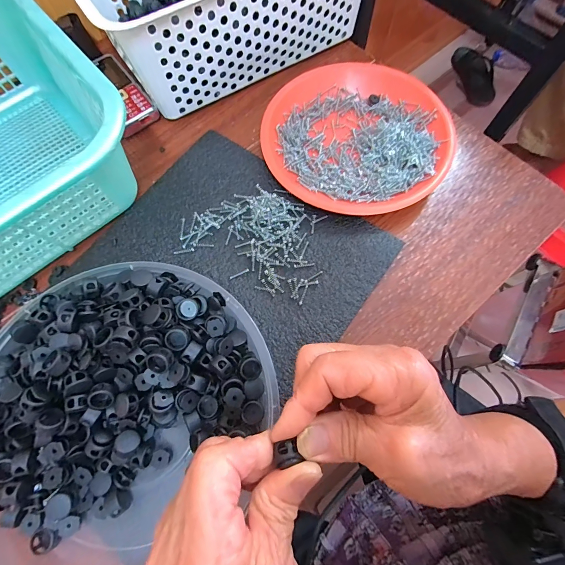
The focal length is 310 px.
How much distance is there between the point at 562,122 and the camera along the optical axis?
61.7 centimetres

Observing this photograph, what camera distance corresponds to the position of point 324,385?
6.05 inches

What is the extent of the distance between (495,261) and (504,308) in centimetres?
67.9

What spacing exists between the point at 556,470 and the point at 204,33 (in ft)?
1.424

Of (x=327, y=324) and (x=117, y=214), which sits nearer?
(x=327, y=324)

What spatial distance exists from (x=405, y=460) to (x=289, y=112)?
13.57 inches

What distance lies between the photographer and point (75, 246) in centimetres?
31.9

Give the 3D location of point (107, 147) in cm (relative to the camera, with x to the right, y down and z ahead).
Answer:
(-13.4, -10.3, 23.6)

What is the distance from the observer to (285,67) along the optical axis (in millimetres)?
382

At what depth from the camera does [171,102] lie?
0.344 meters

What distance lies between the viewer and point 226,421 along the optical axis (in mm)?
234

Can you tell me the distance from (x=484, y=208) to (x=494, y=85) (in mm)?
1029

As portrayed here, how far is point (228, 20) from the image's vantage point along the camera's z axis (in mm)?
299

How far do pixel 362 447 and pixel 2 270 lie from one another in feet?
1.063

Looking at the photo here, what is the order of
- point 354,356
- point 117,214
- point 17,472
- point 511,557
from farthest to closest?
point 117,214, point 17,472, point 511,557, point 354,356

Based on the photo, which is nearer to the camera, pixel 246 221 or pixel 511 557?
pixel 511 557

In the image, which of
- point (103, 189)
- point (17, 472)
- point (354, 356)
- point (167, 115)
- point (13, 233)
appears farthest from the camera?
point (167, 115)

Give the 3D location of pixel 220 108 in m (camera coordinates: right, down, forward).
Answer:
(-0.076, -0.216, 0.383)

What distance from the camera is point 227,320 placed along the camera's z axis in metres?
0.252

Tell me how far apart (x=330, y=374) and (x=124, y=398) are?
161mm

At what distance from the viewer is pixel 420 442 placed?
0.138m

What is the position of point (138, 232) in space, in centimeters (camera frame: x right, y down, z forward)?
(-14.7, -5.2, 31.5)

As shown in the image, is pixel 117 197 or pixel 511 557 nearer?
pixel 511 557
